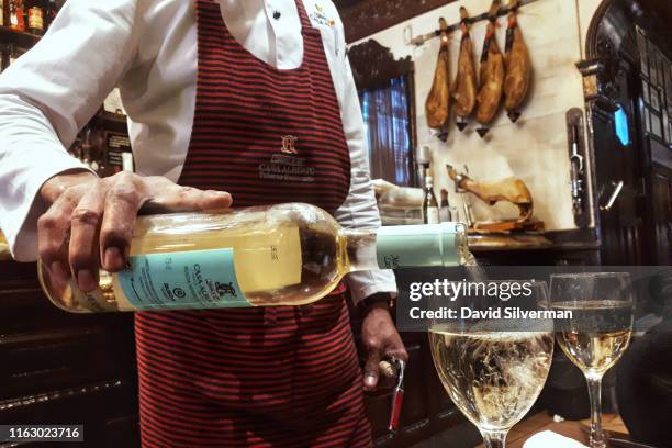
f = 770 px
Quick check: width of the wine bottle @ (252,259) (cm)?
Roughly 7.4 cm.
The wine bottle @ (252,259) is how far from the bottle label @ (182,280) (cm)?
The distance is about 6.1 cm.
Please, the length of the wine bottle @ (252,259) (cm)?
Somewhere around 32.8 cm.
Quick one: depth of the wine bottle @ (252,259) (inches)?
The camera is 23.1 in from the wine bottle @ (252,259).
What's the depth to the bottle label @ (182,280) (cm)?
54.8 cm.
